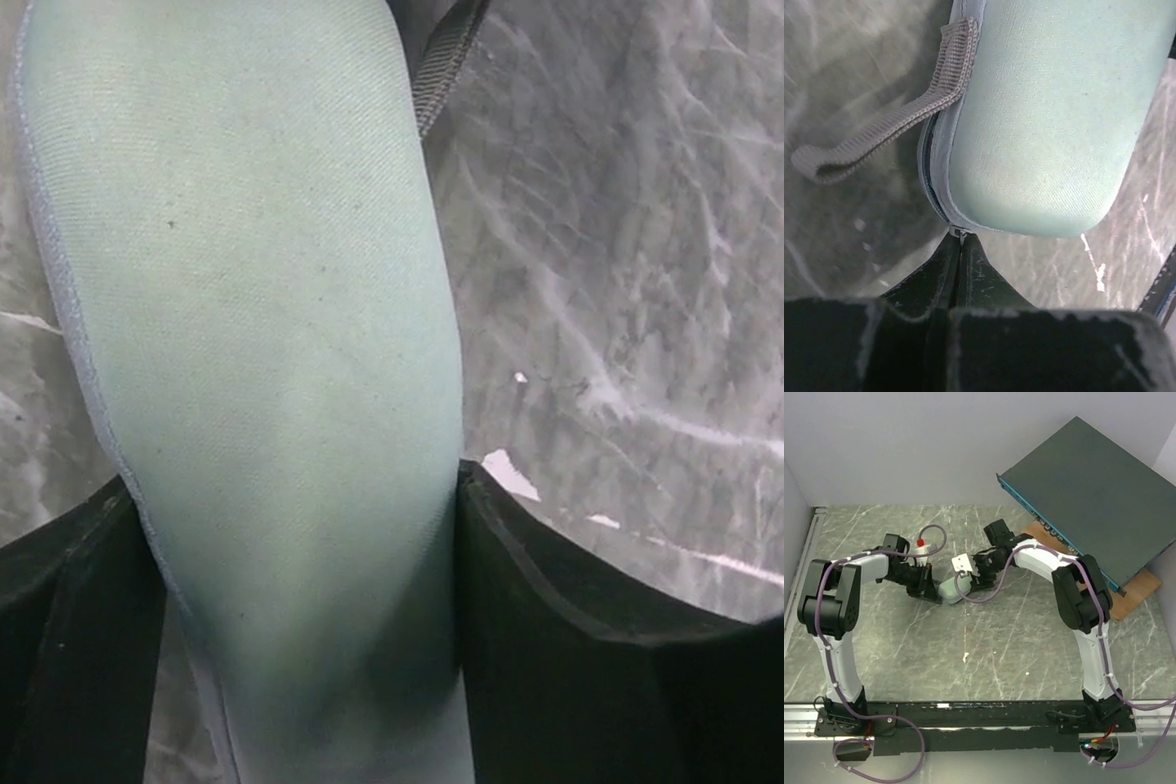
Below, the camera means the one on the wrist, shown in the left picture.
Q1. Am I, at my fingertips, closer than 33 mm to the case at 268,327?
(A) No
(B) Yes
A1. (A)

